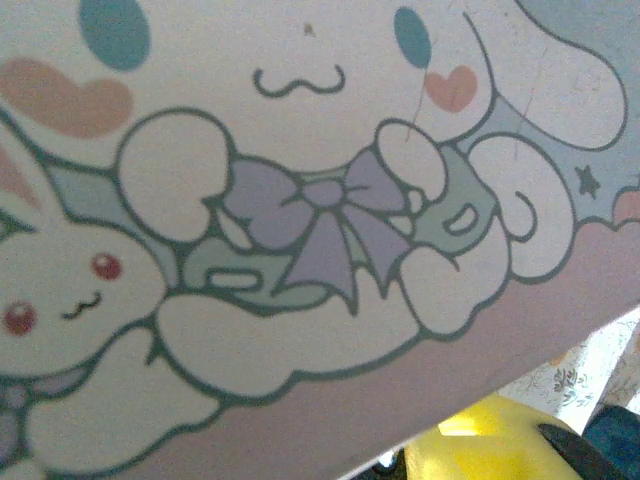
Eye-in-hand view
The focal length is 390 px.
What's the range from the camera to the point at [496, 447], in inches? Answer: 2.2 in.
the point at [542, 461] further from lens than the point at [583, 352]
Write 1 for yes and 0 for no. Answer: 0
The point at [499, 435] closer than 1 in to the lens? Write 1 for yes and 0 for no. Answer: 0
